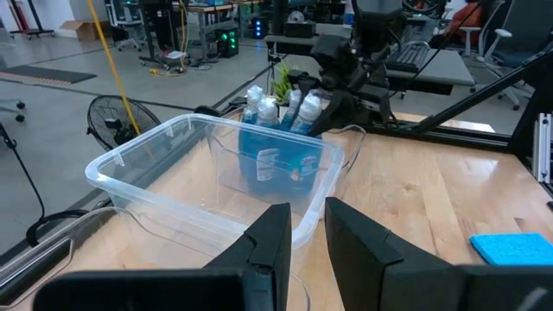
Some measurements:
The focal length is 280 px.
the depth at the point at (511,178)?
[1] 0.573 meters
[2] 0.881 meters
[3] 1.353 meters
1
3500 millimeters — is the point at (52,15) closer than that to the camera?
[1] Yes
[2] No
2
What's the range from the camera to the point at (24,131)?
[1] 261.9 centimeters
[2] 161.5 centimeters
1
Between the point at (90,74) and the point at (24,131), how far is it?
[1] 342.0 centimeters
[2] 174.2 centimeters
2
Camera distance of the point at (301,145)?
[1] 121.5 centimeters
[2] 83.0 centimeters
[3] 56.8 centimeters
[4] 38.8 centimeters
4
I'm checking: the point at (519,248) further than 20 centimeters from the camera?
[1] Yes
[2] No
1
